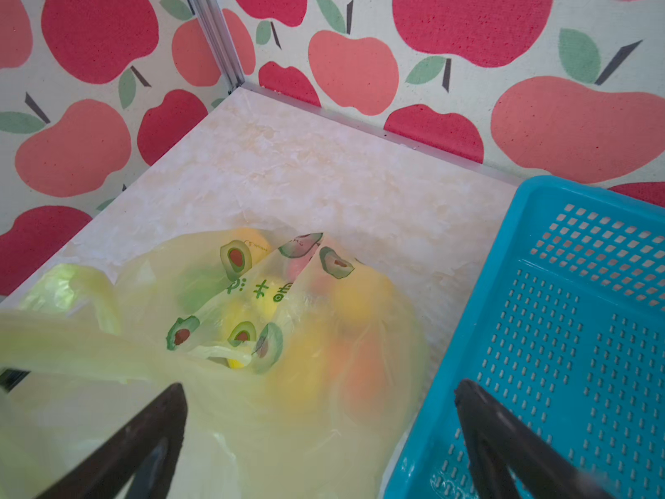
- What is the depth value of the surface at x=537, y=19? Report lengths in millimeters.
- Estimated at 326 millimeters.
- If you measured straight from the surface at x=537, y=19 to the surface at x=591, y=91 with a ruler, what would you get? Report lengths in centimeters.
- I'd say 10.6 centimeters.
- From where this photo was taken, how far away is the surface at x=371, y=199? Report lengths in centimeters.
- Roughly 45.7 centimeters from the viewpoint.
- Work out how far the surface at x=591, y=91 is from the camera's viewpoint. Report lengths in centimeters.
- Close to 34.8 centimeters.
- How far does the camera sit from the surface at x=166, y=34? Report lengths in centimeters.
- The camera is 52.3 centimeters from the surface at x=166, y=34.
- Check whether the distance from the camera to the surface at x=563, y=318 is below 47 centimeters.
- Yep
